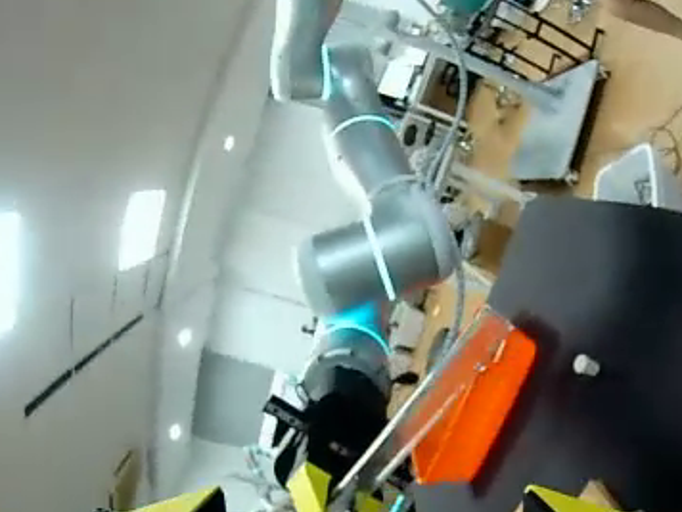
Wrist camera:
(1) Find the depth of the spot at pixel 121,415. Roughly is fine.
Solution: 3.2 m
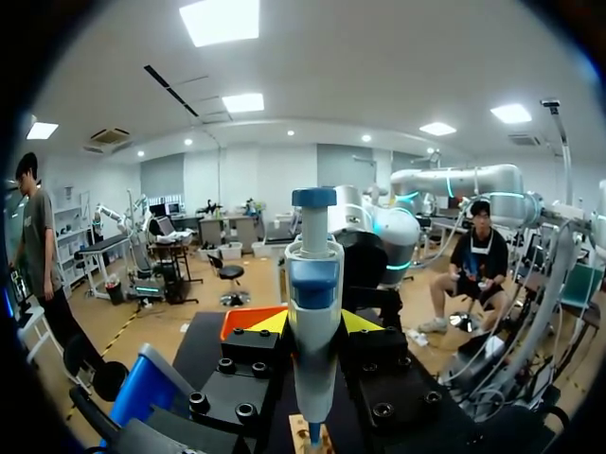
(2) Find the depth of the spot at pixel 451,303. Roughly is fine.
Solution: 1.9 m
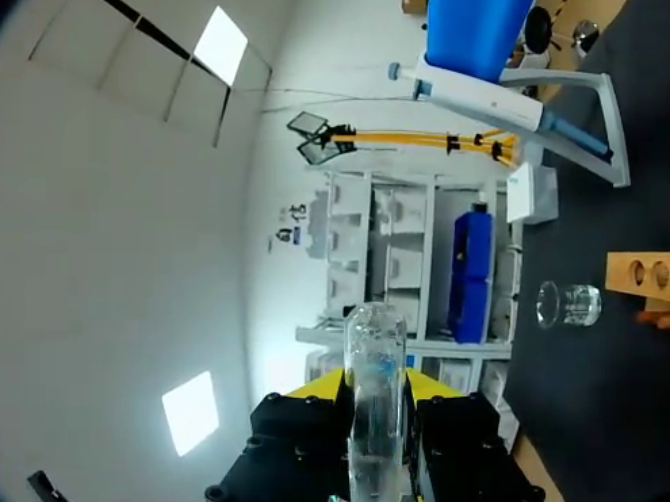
(3) Find the depth of the spot at pixel 218,416. Roughly is fine.
Solution: 2.2 m
